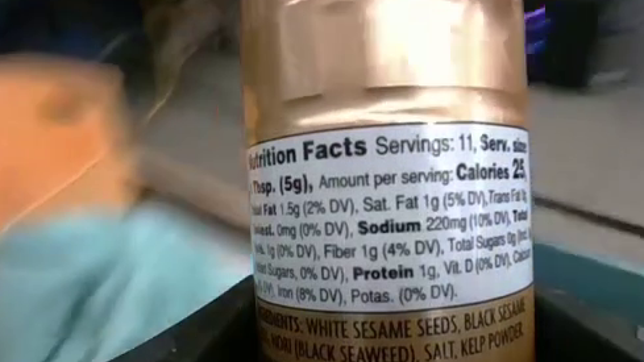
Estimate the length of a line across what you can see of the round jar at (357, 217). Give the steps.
Physical size ≈ 5.4 cm
Endpoints: (251, 221), (530, 212)
Size in the image = √((530 - 251)² + (221 - 212)²) = 279 px
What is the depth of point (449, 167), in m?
0.071
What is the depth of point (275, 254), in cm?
7.8
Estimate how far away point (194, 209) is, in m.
0.429
